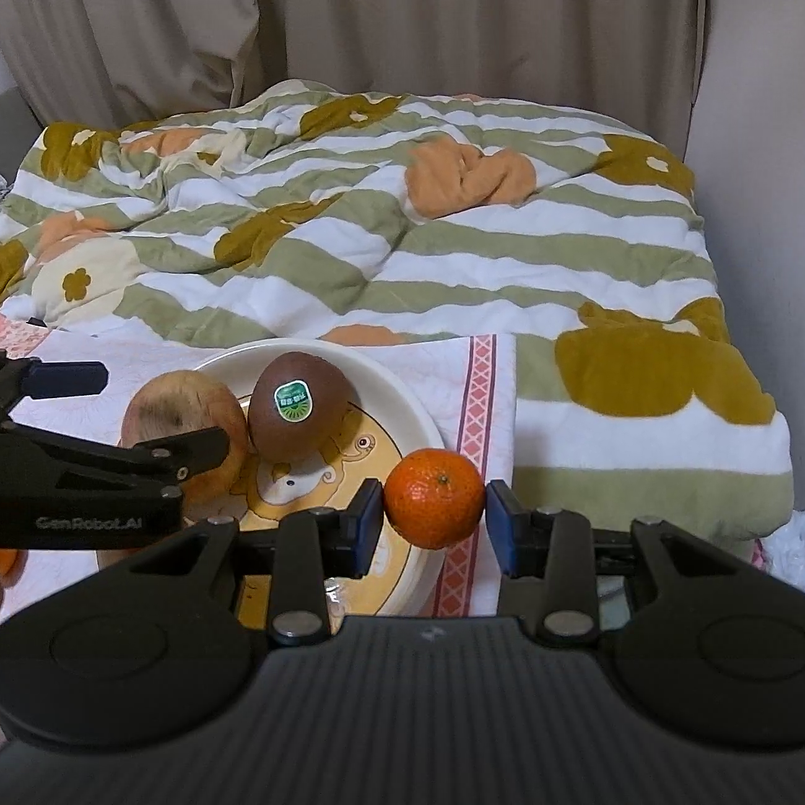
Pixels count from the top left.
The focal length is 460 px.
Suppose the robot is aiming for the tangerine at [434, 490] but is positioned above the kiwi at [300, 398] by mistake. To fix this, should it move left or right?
right
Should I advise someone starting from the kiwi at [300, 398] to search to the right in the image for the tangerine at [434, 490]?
yes
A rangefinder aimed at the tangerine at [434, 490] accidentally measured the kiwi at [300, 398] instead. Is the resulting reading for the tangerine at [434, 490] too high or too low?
too high
